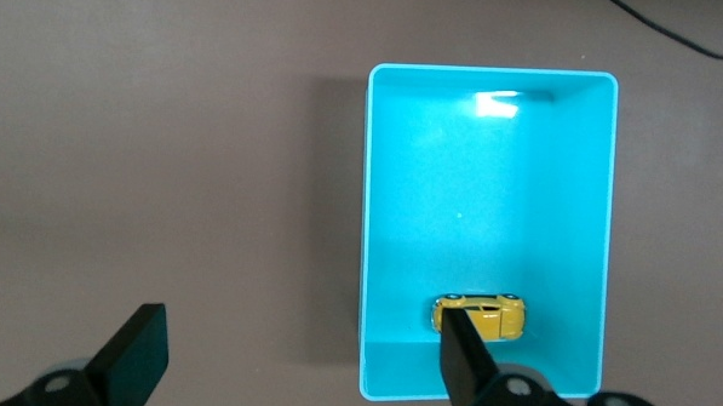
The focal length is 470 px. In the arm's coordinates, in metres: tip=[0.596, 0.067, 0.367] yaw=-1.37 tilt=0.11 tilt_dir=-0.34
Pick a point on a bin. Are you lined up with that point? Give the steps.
Bin: pixel (488, 75)
Going straight down, the gripper lands at: (306, 194)
Gap right in the picture ≈ 0.178 m
Gap up in the picture ≈ 0.123 m
Picture right, in the arm's axes = (cos(yaw), sin(yaw)) = (cos(-1.37), sin(-1.37)) = (0.199, -0.980)
Picture up, in the arm's axes = (-sin(yaw), cos(yaw)) = (0.980, 0.199)
Move = gap right × picture right + gap up × picture up = 0.178 × (0.199, -0.980) + 0.123 × (0.980, 0.199) = (0.156, -0.150) m
Goal = tip + move = (0.596, 0.067) + (0.156, -0.150) = (0.752, -0.083) m
Length of the move = √(0.156² + (-0.150)²) = 0.216 m
Lined up (within 0.02 m)? 0.216 ≥ 0.02, so no
